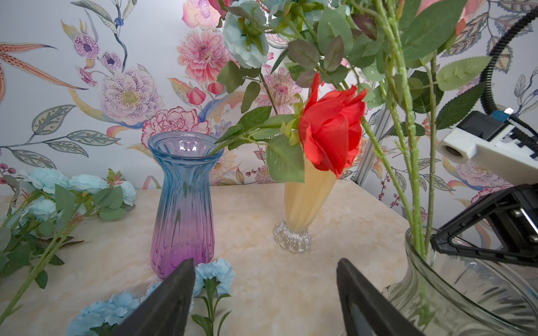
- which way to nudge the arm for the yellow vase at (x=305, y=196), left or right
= right
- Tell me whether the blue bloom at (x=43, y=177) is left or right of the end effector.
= left
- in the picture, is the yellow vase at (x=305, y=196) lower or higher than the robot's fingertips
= higher
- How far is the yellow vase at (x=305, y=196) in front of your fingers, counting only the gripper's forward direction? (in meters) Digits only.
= 0.23
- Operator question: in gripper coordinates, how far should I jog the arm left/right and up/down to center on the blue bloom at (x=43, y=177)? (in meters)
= 0.39 left, 0.08 down
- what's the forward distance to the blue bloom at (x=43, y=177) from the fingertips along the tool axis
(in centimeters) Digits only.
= 22
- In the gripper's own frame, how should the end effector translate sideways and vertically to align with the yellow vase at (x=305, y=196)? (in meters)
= 0.07 right, 0.13 down
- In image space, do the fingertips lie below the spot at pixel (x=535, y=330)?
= no
